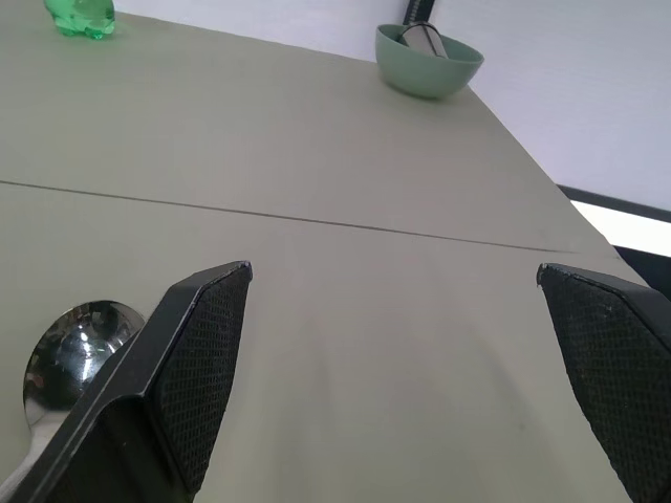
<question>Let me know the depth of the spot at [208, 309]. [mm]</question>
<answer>76 mm.</answer>
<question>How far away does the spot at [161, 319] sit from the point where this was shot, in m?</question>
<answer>0.07 m.</answer>
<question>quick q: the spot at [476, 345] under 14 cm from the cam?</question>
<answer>No.</answer>
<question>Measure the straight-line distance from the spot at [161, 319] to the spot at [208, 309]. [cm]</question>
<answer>1 cm.</answer>
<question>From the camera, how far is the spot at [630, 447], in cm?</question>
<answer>7 cm.</answer>
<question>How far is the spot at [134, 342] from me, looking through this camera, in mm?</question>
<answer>64 mm.</answer>
